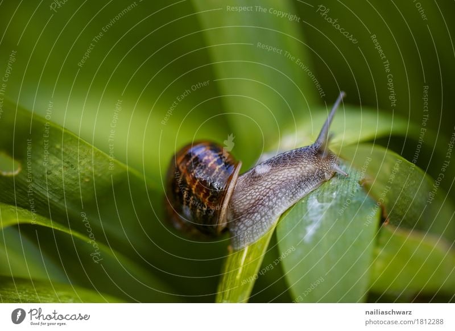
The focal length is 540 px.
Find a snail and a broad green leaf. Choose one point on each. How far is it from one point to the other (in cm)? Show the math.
Snail: at (247, 192), depth ≈ 16.0 cm
Broad green leaf: at (330, 242), depth ≈ 14.4 cm
Gap across the image ≈ 2.5 cm
Depth gap = 16.0 - 14.4 = 1.6 cm
Distance = sqrt(gap across the image^2 + depth gap^2) = sqrt(2.5^2 + 1.6^2) = 3.0 cm
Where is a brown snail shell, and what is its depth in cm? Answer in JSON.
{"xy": [201, 187], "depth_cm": 15.8}
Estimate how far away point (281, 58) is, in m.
0.175
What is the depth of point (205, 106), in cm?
17.8
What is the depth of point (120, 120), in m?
0.169
